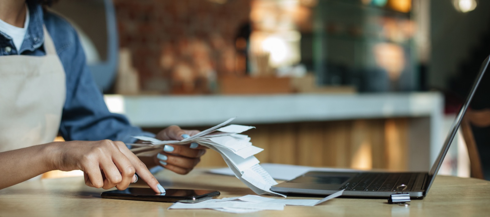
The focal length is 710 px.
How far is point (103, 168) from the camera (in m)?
0.798
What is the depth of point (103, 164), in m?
0.797
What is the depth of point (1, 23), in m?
1.047
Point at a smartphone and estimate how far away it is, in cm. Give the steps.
Pixel: (161, 196)
Opposite edges: (100, 194), (218, 195)
Size in the image = √((218 − 100)² + (195 − 194)²) = 118 px
True size ≈ 13.7 cm
Distance = focal length × true size / size in the image = 710 × 13.7 / 118 = 82.4 cm
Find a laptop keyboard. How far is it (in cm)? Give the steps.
Pixel: (381, 182)
Opposite edges: (338, 189), (415, 179)
Size in the image = √((415 − 338)² + (189 − 179)²) = 78 px
True size ≈ 9.8 cm
Distance = focal length × true size / size in the image = 710 × 9.8 / 78 = 89.2 cm
